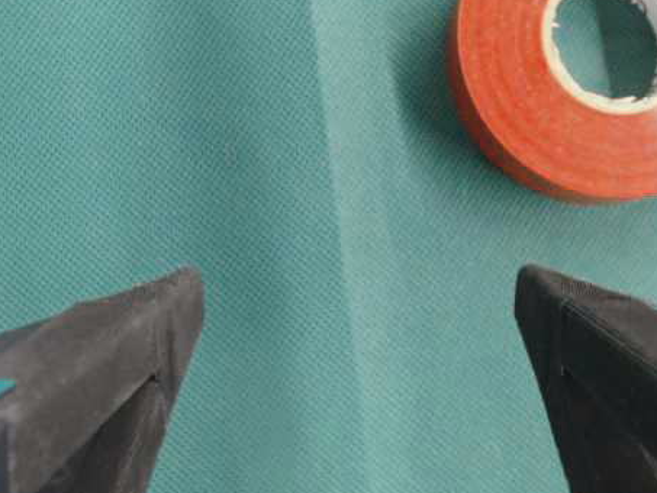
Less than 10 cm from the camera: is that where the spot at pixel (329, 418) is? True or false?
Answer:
False
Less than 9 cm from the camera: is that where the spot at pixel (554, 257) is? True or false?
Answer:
False
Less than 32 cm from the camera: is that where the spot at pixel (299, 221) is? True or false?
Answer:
True
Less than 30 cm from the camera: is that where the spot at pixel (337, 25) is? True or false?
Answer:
True
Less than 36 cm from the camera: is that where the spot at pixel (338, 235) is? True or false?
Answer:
True
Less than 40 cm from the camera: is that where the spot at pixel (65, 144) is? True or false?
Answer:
True
